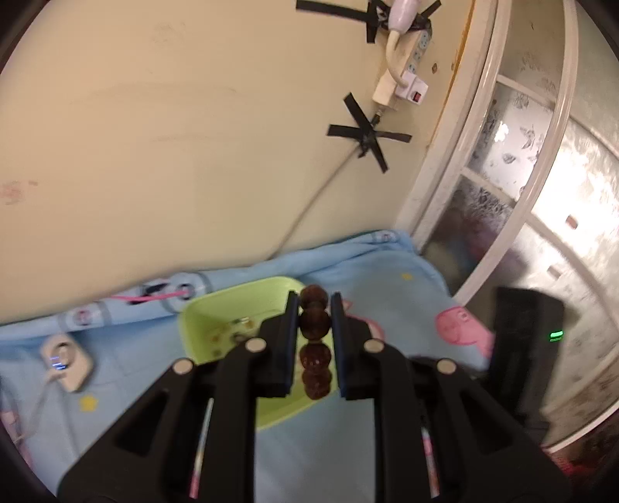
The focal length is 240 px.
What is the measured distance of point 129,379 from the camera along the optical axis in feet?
0.61

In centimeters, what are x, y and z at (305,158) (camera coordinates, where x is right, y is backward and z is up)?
(-1.0, -31.2, 12.1)

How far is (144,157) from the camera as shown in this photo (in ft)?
0.59

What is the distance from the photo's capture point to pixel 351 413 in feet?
0.78

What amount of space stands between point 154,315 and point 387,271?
432mm

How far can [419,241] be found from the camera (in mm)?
638

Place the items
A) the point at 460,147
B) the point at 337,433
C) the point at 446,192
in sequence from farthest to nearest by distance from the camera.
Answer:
the point at 446,192 → the point at 460,147 → the point at 337,433

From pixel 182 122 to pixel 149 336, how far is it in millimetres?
254

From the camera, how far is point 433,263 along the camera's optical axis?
63.4 cm

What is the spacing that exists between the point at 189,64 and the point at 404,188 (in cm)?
51.8

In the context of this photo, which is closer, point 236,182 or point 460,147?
point 236,182

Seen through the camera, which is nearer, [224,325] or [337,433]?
[337,433]

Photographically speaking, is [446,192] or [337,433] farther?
[446,192]

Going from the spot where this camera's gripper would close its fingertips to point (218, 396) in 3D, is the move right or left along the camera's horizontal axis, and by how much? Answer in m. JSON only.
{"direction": "left", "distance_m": 0.025}

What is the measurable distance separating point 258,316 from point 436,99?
1.833 ft

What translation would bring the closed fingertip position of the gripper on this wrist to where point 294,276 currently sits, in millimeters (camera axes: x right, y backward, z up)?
(-28, -258, -13)

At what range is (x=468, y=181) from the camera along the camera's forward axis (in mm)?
492

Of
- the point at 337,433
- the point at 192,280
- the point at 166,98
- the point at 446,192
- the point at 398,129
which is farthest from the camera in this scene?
the point at 446,192

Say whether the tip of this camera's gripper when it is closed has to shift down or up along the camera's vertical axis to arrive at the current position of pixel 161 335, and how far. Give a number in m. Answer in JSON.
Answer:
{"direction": "down", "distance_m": 0.078}

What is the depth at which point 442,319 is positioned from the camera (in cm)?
40.4

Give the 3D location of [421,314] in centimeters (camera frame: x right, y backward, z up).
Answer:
(20.6, -40.6, -12.7)

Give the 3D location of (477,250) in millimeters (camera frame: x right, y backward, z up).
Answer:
(427, -513, -9)

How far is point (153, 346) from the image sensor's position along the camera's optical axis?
0.759 feet

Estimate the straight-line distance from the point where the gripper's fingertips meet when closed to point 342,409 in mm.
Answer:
201

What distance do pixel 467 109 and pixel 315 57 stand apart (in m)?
0.43

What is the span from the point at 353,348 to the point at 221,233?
26.8 centimetres

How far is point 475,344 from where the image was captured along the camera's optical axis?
0.36 meters
